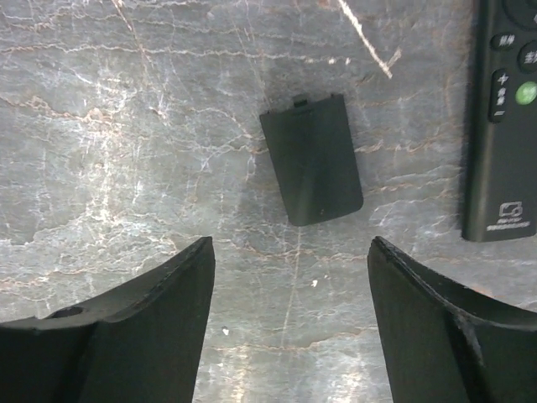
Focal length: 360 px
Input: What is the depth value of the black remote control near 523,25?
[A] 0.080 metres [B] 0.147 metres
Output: B
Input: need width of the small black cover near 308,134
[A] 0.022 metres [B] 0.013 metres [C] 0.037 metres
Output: C
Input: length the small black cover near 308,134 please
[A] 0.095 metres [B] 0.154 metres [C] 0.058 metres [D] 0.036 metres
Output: C
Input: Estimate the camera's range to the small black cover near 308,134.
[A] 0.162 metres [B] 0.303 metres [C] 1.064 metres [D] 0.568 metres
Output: A
